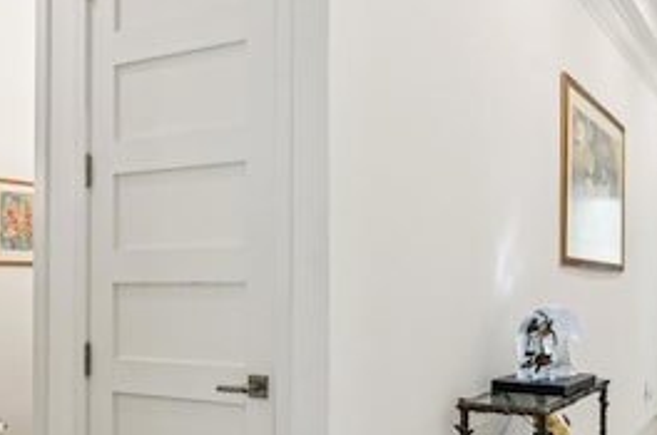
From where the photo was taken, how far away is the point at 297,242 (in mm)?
1917

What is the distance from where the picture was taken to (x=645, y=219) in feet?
16.5

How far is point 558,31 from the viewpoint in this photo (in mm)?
3433

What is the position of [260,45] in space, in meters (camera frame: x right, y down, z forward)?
(-0.17, -0.47, 2.14)

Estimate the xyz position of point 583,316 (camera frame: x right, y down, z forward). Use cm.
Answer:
(136, 53, 366)

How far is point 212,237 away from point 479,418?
1.16 meters

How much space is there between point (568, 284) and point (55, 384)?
7.39 feet

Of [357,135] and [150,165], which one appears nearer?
[357,135]

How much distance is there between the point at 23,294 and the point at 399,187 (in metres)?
2.70

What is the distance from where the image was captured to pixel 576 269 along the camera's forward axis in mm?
3542

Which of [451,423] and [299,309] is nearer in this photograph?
[299,309]

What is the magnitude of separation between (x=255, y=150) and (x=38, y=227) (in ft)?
2.99

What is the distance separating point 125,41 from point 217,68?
0.38m

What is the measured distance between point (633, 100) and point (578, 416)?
245 cm

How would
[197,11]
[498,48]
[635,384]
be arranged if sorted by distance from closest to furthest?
[197,11] < [498,48] < [635,384]

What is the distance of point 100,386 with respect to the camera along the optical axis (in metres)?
2.45

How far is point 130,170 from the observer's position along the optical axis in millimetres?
2416

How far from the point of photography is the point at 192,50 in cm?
230

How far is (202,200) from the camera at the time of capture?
2.25 meters

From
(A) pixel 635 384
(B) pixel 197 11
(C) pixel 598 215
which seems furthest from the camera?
(A) pixel 635 384

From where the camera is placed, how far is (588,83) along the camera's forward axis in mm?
3876

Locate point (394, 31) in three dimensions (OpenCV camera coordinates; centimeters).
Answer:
(21, -54, 216)

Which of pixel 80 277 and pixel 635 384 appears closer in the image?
pixel 80 277
